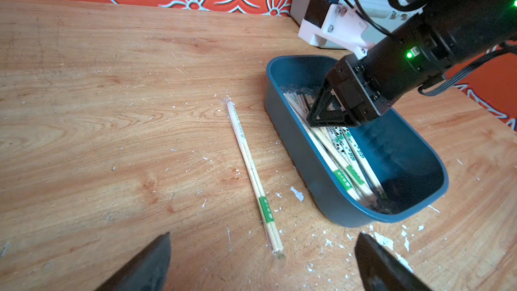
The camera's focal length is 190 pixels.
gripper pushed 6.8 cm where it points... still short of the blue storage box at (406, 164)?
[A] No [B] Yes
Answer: B
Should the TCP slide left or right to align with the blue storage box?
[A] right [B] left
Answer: A
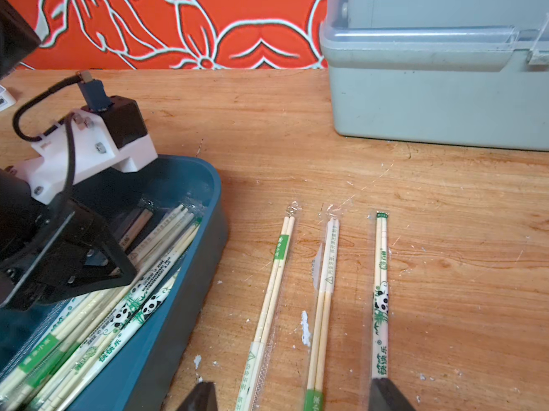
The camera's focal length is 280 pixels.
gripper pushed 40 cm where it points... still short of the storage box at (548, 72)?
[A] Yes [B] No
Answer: B
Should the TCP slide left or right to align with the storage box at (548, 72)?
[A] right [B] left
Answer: A
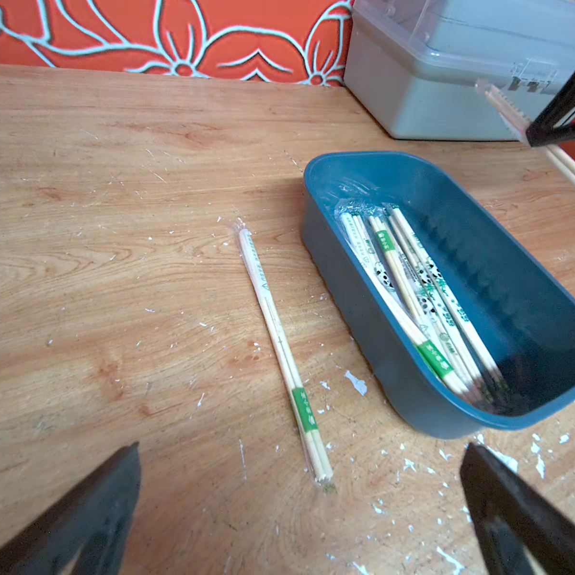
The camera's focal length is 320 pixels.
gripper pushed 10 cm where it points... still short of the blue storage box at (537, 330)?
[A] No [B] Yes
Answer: B
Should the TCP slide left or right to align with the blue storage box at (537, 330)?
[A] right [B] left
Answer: A
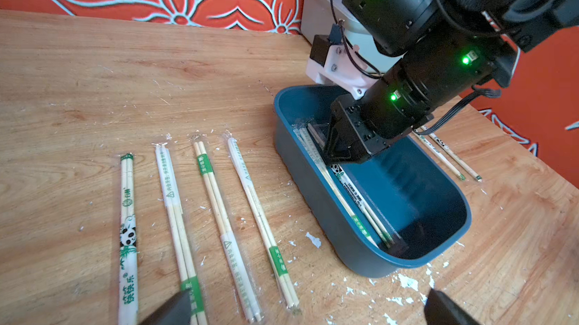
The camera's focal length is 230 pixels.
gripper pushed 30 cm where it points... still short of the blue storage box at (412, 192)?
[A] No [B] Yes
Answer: A
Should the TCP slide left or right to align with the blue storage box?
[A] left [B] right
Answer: B
